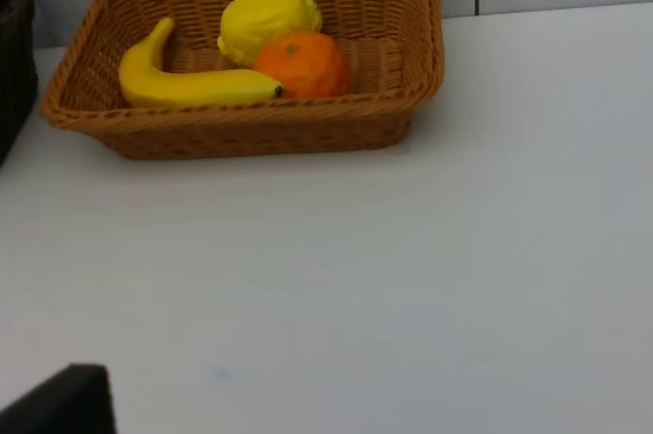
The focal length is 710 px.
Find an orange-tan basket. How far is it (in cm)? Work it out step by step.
Position in the image: (261, 130)
Opposite edges: (50, 79), (443, 51)
Size in pixels = √((443 − 50)² + (79 − 51)²) = 394 px
Physical size ≈ 29.9 cm
Depth = focal length × physical size ÷ size in pixels = 710 × 29.9 ÷ 394 = 53.9 cm
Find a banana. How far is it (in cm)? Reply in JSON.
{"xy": [190, 86], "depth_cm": 54.0}
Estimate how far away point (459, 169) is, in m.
0.54
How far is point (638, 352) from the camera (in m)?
0.42
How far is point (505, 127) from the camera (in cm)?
56.5
